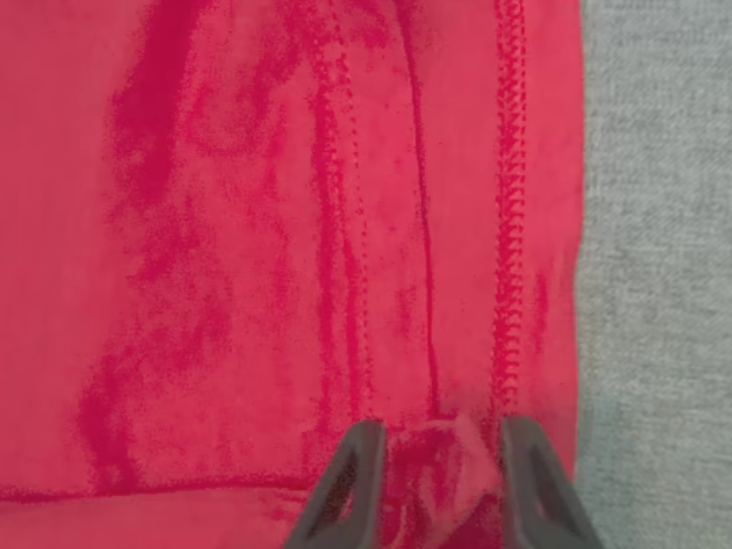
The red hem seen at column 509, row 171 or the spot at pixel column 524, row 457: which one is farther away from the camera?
the red hem seen at column 509, row 171
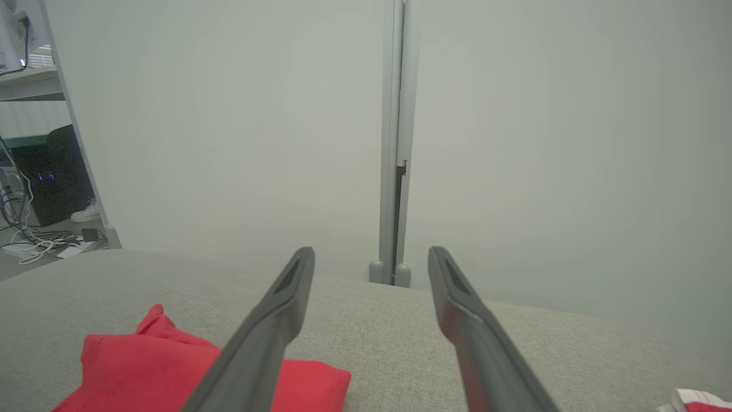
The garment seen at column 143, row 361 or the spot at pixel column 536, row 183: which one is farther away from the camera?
the spot at pixel column 536, row 183
